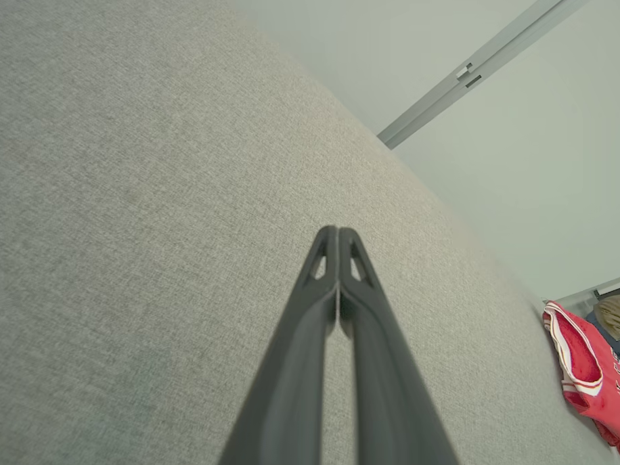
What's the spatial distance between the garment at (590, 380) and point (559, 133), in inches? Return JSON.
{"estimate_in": 21.3}
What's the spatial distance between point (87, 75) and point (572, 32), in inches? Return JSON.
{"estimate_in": 31.3}
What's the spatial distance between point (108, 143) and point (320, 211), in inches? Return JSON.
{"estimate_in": 6.1}
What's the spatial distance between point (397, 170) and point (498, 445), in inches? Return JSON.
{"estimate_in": 12.5}
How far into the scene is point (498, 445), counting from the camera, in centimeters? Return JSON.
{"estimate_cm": 29.0}
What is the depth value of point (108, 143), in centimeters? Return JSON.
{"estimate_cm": 18.6}
